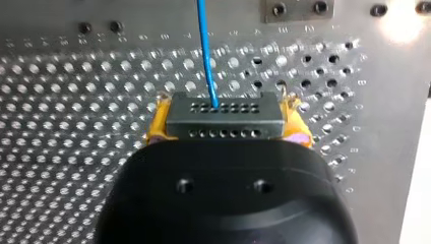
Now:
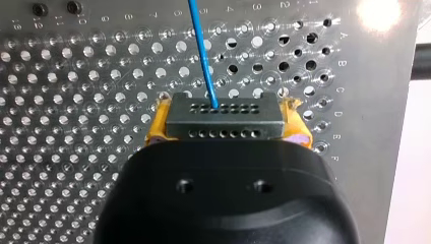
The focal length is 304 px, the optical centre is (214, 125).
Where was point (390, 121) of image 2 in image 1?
[406, 137]
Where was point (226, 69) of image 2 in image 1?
[250, 84]
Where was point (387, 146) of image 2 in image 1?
[403, 161]
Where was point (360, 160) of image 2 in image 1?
[376, 172]
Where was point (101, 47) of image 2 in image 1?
[137, 61]
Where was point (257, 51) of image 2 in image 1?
[281, 68]
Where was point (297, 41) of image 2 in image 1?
[319, 60]
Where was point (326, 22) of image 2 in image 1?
[348, 45]
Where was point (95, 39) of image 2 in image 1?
[132, 54]
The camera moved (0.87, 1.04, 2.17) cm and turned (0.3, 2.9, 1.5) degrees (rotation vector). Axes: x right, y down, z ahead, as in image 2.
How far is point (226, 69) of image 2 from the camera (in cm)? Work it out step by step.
Match in image 1: (250, 84)
Lens distortion: small
Corrected for the turn = (250, 84) rotated by (-0.3, -2.9, -1.5) degrees = (233, 85)
Shift in y = 85 - 69 = 16 px
Pixels from centre = 85 - 125 = -40 px
Depth = (focal length * move down - pixels from centre * move ahead) / shift = (304 * 1.04 - (-40) * 2.17) / 16 = (316.16 - (-86.8)) / 16 = 402.96 / 16 = 25.2 cm
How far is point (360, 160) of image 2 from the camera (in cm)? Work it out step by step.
Match in image 1: (376, 172)
Lens distortion: small
Corrected for the turn = (376, 172) rotated by (-0.3, -2.9, -1.5) degrees = (358, 168)
Shift in y = 168 - 160 = 8 px, too small to triangulate
Estimated depth ~ 25.7 cm
